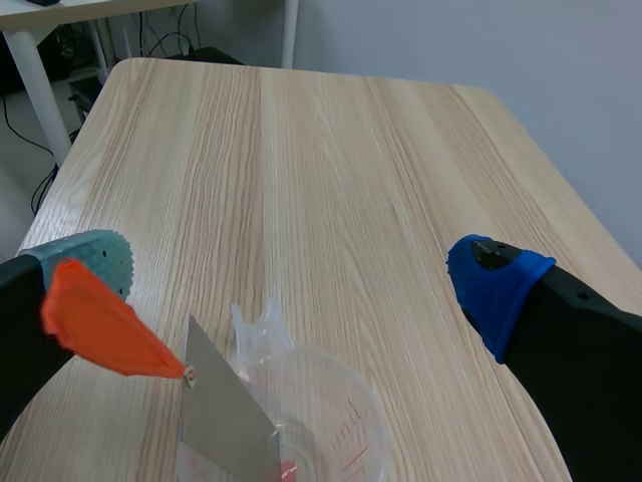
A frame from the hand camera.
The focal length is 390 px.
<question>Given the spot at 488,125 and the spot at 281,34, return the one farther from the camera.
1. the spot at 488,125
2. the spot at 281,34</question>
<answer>2</answer>
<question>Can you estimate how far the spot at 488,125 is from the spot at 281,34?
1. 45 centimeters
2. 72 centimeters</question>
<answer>2</answer>
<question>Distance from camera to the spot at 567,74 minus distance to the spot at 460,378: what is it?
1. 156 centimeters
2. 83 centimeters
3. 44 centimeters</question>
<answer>3</answer>
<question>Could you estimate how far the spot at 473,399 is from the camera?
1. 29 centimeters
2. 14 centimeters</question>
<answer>1</answer>
